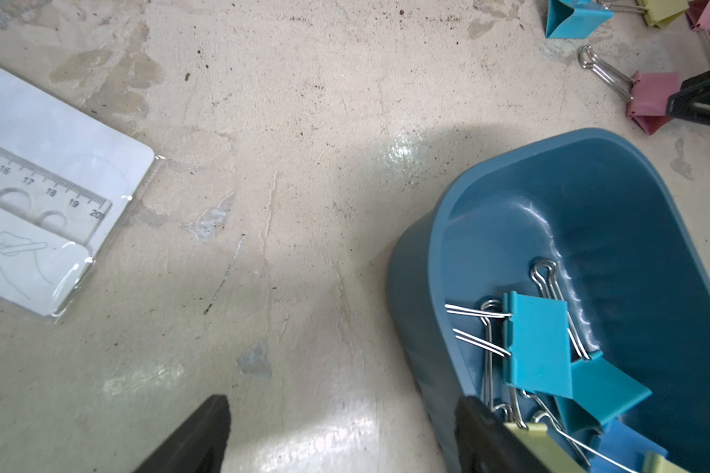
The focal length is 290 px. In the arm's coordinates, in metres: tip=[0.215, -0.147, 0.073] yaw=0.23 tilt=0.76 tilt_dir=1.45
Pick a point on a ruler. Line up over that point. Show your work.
Ruler: pixel (61, 199)
Going straight down, the gripper lands at: (316, 378)
Offset right in the picture ≈ -0.114 m
Offset up in the picture ≈ 0.075 m
Picture right, in the arm's axes = (cos(yaw), sin(yaw)) = (cos(0.23), sin(0.23)) = (0.974, 0.228)
Picture up, in the arm's axes = (-sin(yaw), cos(yaw)) = (-0.228, 0.974)
Move = offset right × picture right + offset up × picture up = -0.114 × (0.974, 0.228) + 0.075 × (-0.228, 0.974) = (-0.128, 0.047) m
New position = tip + move = (0.215, -0.147) + (-0.128, 0.047) = (0.087, -0.100) m
Length of the move = √((-0.128)² + 0.047²) = 0.136 m
Lined up already (within 0.02 m)? 0.136 ≥ 0.02, so no
